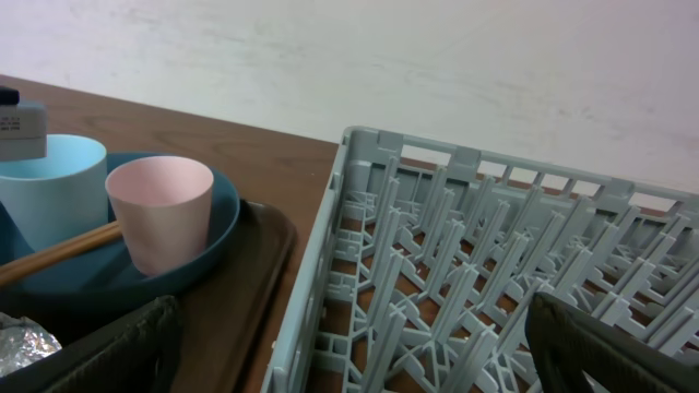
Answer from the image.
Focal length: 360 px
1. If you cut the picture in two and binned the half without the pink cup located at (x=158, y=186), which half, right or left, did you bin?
Right
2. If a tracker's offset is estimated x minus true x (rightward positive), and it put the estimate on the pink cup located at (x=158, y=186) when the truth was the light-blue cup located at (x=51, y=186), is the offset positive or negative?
Positive
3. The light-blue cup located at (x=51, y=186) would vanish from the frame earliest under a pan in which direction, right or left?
Right
